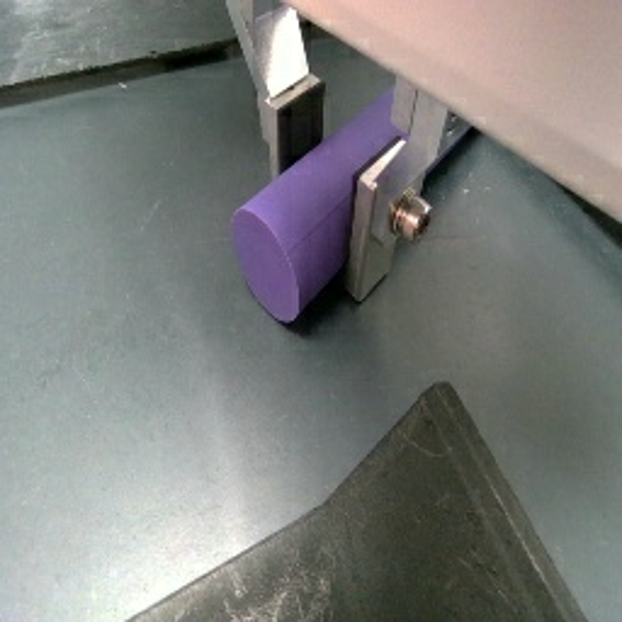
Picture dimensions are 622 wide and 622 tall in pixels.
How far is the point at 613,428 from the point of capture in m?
0.119

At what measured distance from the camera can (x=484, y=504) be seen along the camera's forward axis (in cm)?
7.2

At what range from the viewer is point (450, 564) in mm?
75

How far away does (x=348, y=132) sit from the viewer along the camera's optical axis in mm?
152

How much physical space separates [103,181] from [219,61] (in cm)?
9.6

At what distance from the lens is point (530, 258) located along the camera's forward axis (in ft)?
0.506

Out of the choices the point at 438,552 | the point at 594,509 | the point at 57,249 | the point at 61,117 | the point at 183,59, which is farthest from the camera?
the point at 183,59

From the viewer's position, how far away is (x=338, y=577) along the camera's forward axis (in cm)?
9.2

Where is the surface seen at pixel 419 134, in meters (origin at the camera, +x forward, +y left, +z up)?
(0.116, -0.035, 0.041)

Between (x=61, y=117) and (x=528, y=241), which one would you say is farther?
(x=61, y=117)

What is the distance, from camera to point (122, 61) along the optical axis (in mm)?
209

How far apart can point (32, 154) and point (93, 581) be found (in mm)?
158

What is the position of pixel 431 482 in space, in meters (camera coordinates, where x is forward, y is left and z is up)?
(0.080, -0.027, -0.027)

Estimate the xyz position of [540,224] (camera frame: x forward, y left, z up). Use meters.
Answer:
(0.164, -0.103, 0.029)

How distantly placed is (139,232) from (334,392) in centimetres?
9.6

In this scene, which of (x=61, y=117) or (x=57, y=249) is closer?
(x=57, y=249)

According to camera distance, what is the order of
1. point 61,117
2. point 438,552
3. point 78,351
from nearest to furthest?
point 438,552, point 78,351, point 61,117

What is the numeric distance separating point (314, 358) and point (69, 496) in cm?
7.9

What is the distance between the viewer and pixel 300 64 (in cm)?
14.1

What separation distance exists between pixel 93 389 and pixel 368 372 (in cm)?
9.0

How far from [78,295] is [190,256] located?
4.2cm

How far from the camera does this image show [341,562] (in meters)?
0.093

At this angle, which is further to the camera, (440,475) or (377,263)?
(377,263)
